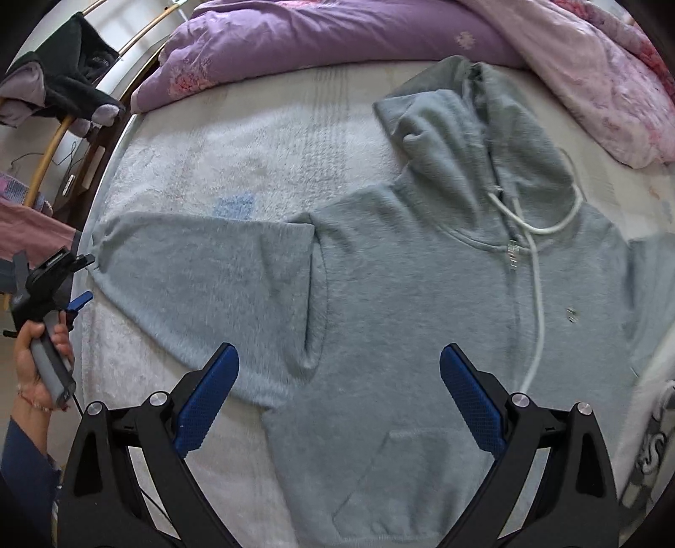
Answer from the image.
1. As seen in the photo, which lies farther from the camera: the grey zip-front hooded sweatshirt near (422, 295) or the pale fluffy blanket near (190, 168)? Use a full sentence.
Of the pair the grey zip-front hooded sweatshirt near (422, 295) and the pale fluffy blanket near (190, 168), the one farther out is the pale fluffy blanket.
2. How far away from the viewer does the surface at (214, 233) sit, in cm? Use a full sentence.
Seen from the camera, the surface at (214, 233) lies at a depth of 27.4cm.
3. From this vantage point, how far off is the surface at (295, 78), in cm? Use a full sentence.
From where the picture was taken, the surface at (295, 78) is about 32.3cm away.
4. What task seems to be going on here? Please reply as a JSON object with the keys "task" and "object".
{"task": "folding or arranging clothing", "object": "grey hooded sweatshirt"}
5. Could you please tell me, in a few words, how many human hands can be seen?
One hand
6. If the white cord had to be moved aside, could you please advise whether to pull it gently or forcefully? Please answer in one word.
Gently
